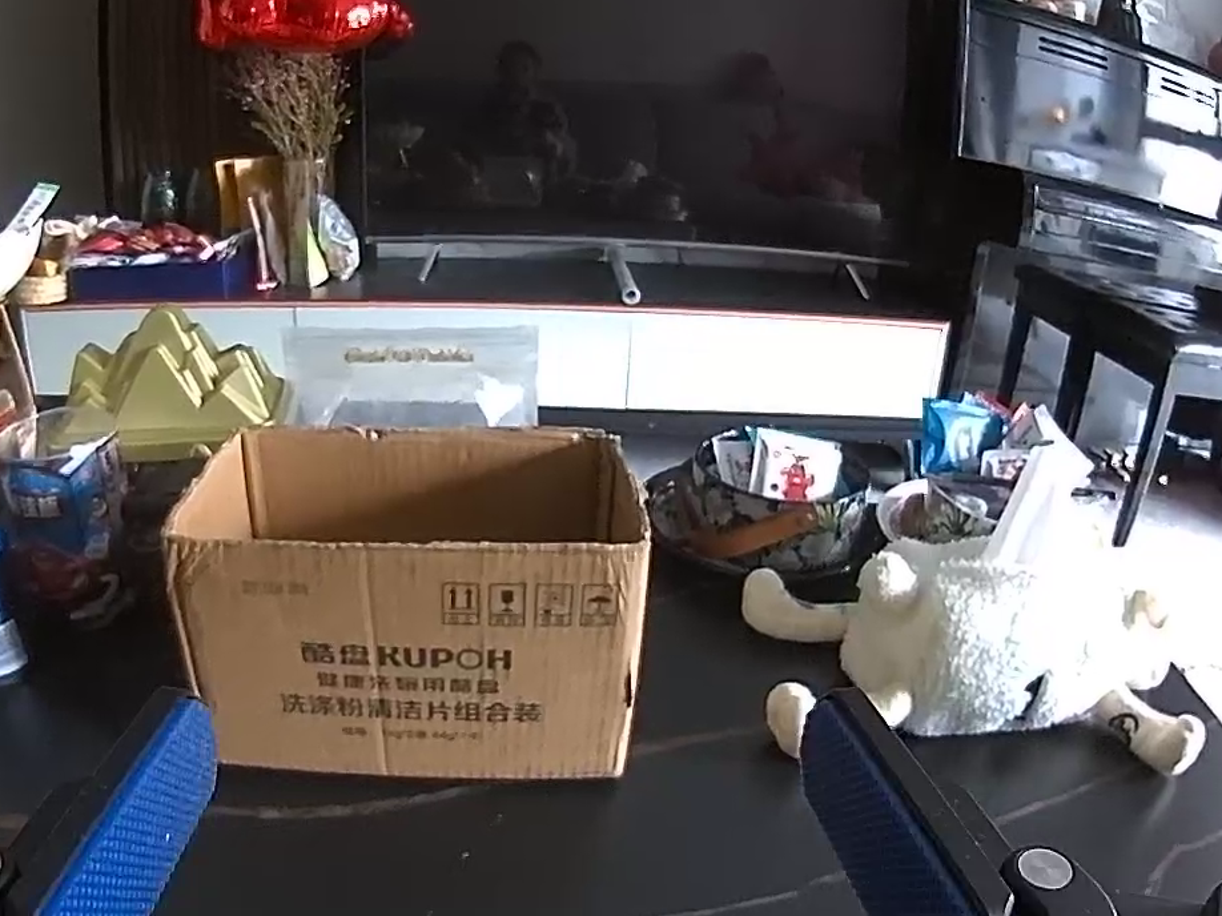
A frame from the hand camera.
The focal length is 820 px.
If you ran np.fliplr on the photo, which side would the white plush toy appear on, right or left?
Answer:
left
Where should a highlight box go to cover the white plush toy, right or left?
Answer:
right
